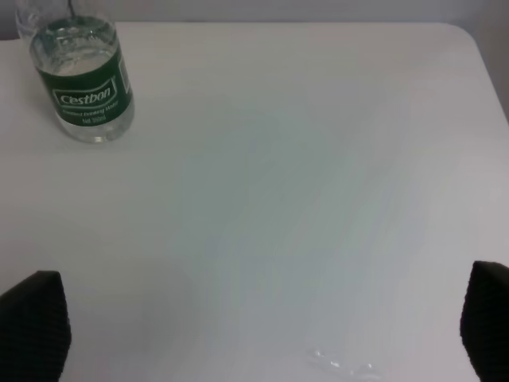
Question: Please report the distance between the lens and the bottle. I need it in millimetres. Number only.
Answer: 316

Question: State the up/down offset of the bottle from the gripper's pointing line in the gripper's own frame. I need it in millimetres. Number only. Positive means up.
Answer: 49

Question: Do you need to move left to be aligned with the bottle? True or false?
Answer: true

